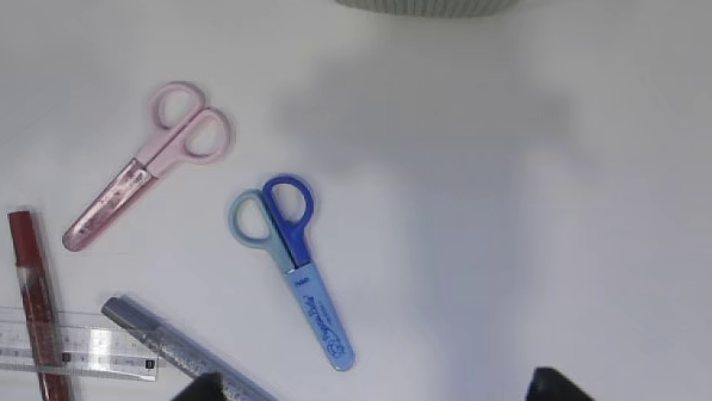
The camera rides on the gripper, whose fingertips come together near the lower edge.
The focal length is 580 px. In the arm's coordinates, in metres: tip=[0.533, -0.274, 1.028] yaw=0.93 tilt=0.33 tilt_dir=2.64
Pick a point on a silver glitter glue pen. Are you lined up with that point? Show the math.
Silver glitter glue pen: at (162, 339)
Spot straight below the gripper: (384, 267)
Error right in the image ≈ -0.133 m
Error up in the image ≈ -0.041 m
Image right, in the arm's axes = (cos(yaw), sin(yaw)) = (cos(0.93), sin(0.93)) = (0.598, 0.802)
Image up, in the arm's axes = (-sin(yaw), cos(yaw)) = (-0.802, 0.598)
Move = error right * image right + error up * image up = -0.133 * (0.598, 0.802) + (-0.041) * (-0.802, 0.598) = (-0.047, -0.131) m
Goal = tip + move = (0.533, -0.274) + (-0.047, -0.131) = (0.486, -0.405) m
Distance to move = sqrt((-0.047)^2 + (-0.131)^2) = 0.139 m
Lined up (within 0.02 m)? 0.139 >= 0.02, so no
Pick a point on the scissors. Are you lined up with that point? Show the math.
Scissors: at (165, 149)
Spot straight below the gripper: (384, 267)
Error right in the image ≈ -0.130 m
Error up in the image ≈ 0.071 m
Image right, in the arm's axes = (cos(yaw), sin(yaw)) = (cos(0.93), sin(0.93)) = (0.598, 0.802)
Image up, in the arm's axes = (-sin(yaw), cos(yaw)) = (-0.802, 0.598)
Move = error right * image right + error up * image up = -0.130 * (0.598, 0.802) + 0.071 * (-0.802, 0.598) = (-0.135, -0.062) m
Goal = tip + move = (0.533, -0.274) + (-0.135, -0.062) = (0.398, -0.336) m
Distance to move = sqrt((-0.135)^2 + (-0.062)^2) = 0.149 m
Lined up (within 0.02 m)? 0.149 >= 0.02, so no
